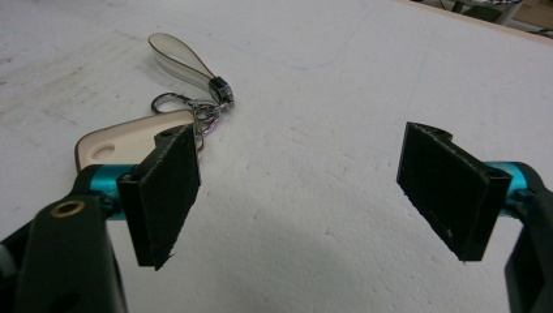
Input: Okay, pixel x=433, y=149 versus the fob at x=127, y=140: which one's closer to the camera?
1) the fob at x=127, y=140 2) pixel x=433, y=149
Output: 2
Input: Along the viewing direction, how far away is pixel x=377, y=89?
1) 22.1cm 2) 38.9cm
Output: 1
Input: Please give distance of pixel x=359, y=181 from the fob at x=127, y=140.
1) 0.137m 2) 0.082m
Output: 1
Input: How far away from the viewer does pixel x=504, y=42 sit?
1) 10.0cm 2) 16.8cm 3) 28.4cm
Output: 3
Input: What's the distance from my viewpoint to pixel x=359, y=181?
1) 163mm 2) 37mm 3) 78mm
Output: 1
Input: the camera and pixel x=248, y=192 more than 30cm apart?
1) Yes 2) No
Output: 2
